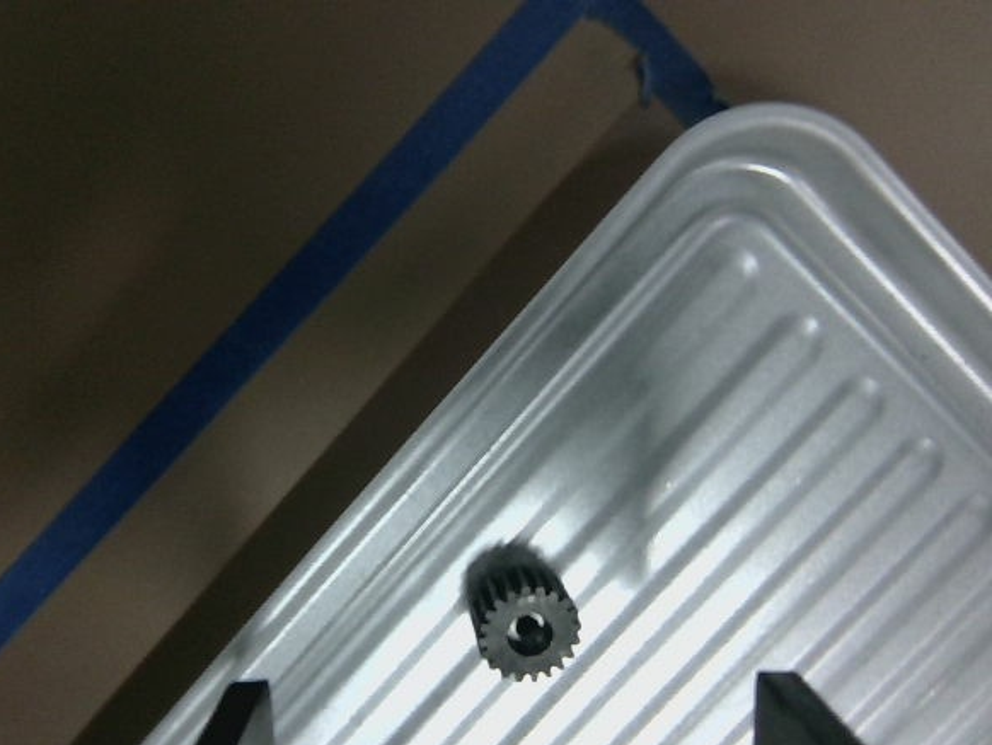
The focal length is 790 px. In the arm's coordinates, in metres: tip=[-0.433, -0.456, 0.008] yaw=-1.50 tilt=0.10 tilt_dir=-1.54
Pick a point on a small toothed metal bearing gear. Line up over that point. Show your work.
Small toothed metal bearing gear: pixel (524, 612)
Going straight down, the gripper lands at: (498, 667)
Offset right in the image ~ 0.003 m
Offset up in the image ~ 0.017 m
Image right, in the arm's axes = (cos(yaw), sin(yaw)) = (cos(-1.50), sin(-1.50)) = (0.071, -0.997)
Image up, in the arm's axes = (-sin(yaw), cos(yaw)) = (0.997, 0.071)
Move = offset right * image right + offset up * image up = 0.003 * (0.071, -0.997) + 0.017 * (0.997, 0.071) = (0.017, -0.002) m
Goal = tip + move = (-0.433, -0.456) + (0.017, -0.002) = (-0.416, -0.458) m
Length of the move = sqrt(0.017**2 + (-0.002)**2) = 0.017 m
Lined up already (within 0.02 m)? 0.017 < 0.02, so yes
